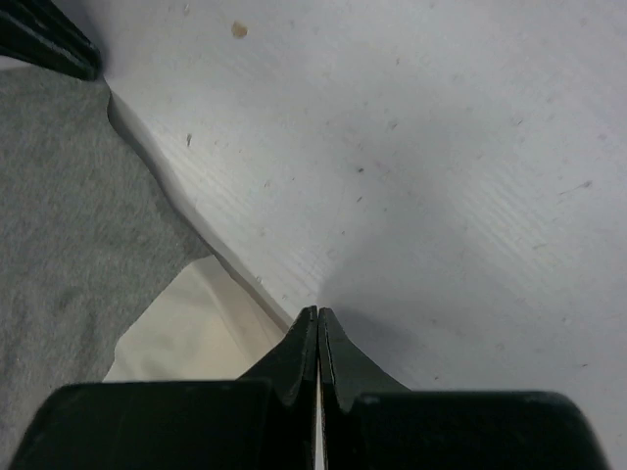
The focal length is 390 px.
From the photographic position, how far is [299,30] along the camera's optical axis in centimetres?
13.7

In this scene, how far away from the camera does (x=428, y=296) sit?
0.147 metres

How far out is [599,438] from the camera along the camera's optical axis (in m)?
0.143

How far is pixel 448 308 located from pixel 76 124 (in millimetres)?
172

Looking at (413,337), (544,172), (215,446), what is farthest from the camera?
(413,337)

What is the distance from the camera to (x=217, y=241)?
0.531ft

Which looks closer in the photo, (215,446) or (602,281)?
(215,446)

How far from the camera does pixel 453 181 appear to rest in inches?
5.38

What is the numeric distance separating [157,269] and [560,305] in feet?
0.529

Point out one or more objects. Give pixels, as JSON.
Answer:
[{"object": "cream band", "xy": [196, 328]}]

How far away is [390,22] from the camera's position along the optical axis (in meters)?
0.130

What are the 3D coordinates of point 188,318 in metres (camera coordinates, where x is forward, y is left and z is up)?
(0.169, 0.059, -0.034)

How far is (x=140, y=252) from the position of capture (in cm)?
16.8

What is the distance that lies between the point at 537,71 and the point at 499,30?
0.018 metres

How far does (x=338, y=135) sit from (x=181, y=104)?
6.5 centimetres

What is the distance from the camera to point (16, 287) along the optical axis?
0.619ft

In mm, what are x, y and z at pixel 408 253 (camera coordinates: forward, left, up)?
(146, -33, -4)

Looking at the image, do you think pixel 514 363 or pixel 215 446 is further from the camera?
pixel 514 363
